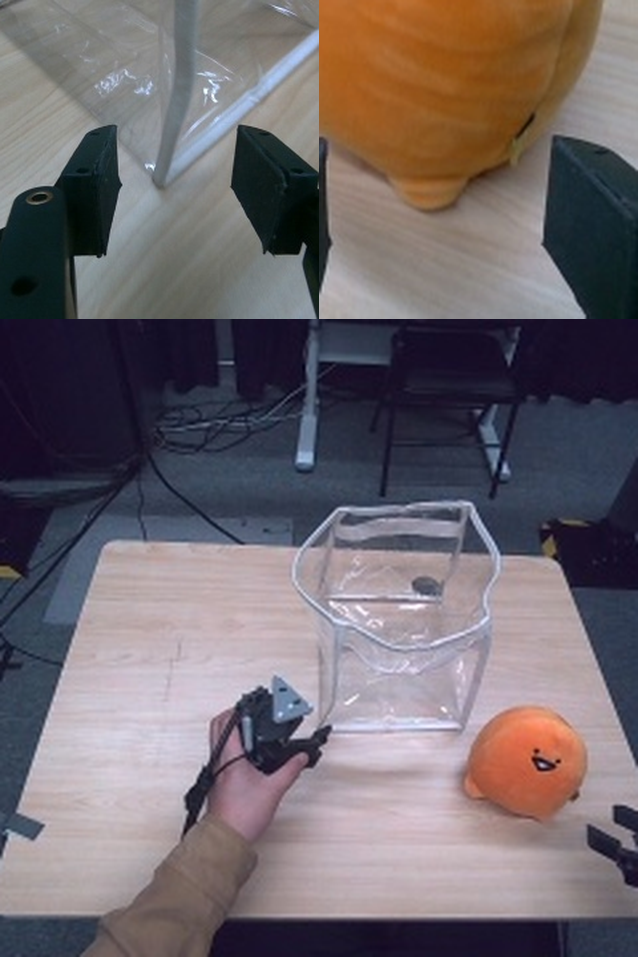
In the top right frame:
Say the depth of the plush toy at (431, 8).
Its depth is about 13.6 cm.
What's the camera depth reading for the spot at pixel (490, 145)?
Looks like 16.8 cm.
What depth does the camera see the spot at pixel (575, 152) at?
The depth is 9.8 cm.
Find the depth of the spot at pixel (449, 46).
Maybe 14.1 cm.
Depth to the spot at pixel (561, 8), please.
Estimated at 14.6 cm.
What is the distance between the camera and the spot at pixel (369, 65)?
Roughly 14.7 cm from the viewpoint.
Give me the depth of the spot at pixel (336, 277).
It's roughly 18.0 cm from the lens.
